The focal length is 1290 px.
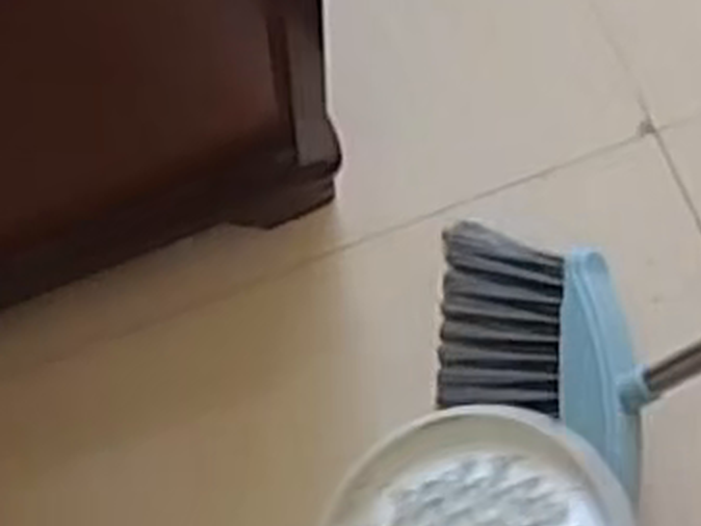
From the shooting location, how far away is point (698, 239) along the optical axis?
0.86 meters

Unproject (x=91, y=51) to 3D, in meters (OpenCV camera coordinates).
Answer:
(-0.149, -0.121, 0.745)

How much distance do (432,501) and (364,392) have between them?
449 millimetres

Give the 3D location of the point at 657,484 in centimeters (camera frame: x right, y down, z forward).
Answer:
(23.6, 17.0, 98.5)

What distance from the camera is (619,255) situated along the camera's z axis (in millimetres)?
862

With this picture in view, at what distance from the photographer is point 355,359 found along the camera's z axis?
3.321ft

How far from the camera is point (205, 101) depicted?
0.78m

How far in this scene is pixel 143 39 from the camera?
75.5 centimetres

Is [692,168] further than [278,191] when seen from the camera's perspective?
Yes

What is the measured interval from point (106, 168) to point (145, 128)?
34 mm

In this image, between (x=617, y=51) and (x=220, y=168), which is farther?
(x=617, y=51)

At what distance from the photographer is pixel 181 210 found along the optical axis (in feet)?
2.61

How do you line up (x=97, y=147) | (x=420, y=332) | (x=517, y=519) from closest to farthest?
1. (x=517, y=519)
2. (x=97, y=147)
3. (x=420, y=332)

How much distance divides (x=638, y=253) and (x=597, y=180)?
0.189ft

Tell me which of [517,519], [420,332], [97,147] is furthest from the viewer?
[420,332]

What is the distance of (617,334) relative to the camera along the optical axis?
78.9 cm

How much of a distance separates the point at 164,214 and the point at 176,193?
0.01 m

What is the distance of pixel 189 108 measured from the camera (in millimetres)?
780

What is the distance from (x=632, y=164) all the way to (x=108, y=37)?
1.195 feet

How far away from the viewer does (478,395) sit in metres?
0.84

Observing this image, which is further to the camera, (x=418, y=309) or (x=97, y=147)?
(x=418, y=309)

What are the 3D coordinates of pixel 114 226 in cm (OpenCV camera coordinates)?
(-14.5, -2.2, 79.4)

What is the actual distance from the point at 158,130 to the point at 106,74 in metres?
0.05
